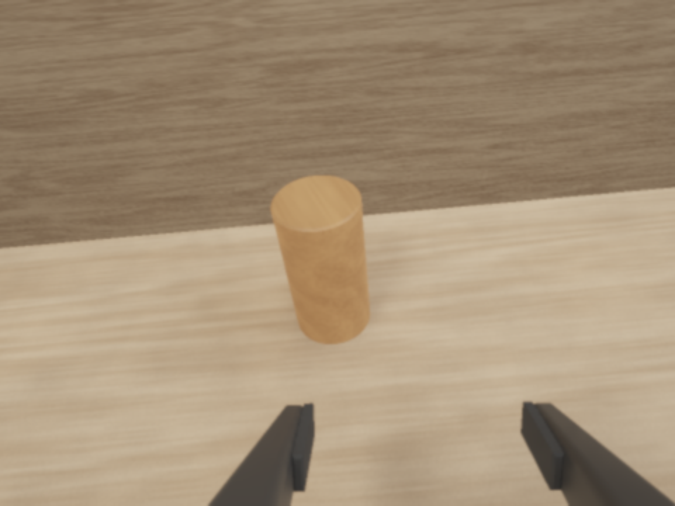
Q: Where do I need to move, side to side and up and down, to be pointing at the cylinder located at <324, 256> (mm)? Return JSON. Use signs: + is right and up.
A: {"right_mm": -25, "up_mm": 21}
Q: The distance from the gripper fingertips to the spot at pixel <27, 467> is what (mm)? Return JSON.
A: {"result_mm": 144}
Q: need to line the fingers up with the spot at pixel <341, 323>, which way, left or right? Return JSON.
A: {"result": "left"}
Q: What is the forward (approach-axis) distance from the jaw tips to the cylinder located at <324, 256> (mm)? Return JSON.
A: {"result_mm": 61}
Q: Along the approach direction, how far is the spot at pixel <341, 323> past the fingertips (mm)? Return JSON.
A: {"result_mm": 79}
